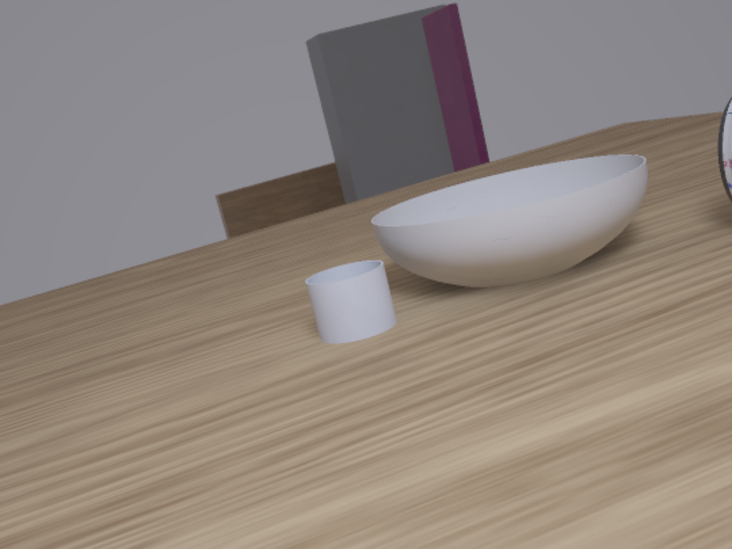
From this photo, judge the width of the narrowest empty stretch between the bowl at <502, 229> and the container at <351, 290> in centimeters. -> Approx. 1.6 centimeters
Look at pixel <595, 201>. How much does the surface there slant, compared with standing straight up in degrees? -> Approx. 7 degrees
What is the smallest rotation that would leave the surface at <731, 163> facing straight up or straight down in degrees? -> Approx. 88 degrees
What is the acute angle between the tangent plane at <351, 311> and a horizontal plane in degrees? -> Approx. 90 degrees
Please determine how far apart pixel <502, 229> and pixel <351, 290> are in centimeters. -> Approx. 9.0 centimeters
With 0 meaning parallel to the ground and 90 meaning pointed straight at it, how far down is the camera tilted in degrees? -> Approx. 11 degrees
